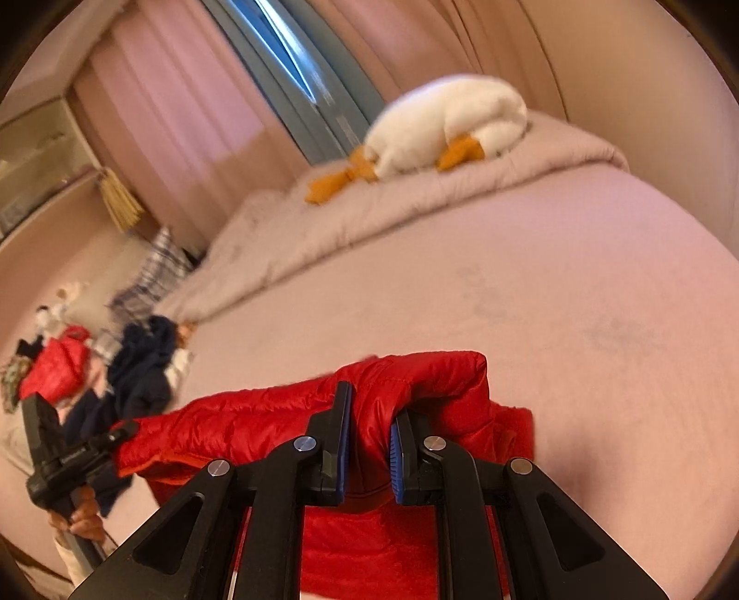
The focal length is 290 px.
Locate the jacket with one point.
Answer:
[259, 424]

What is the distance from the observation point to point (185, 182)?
1229 millimetres

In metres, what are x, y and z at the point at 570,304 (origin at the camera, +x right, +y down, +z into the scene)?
(0.256, -0.016, 0.297)

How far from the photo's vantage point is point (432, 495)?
63 millimetres

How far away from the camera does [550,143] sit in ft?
1.60

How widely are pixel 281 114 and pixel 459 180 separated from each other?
96.6cm

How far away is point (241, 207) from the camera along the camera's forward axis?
4.489 ft

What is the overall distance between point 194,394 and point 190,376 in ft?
0.35

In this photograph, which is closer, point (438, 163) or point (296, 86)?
point (438, 163)

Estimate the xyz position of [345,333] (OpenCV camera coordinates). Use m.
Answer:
(-0.040, 0.028, 0.481)

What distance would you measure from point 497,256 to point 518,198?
198mm

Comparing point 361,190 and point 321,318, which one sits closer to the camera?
point 321,318

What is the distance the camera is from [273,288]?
2.517 ft

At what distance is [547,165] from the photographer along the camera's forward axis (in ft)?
1.62

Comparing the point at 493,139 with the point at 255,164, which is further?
the point at 255,164

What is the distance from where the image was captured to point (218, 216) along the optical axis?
54.58 inches

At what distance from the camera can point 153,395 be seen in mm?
579

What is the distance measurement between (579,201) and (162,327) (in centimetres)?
124.7
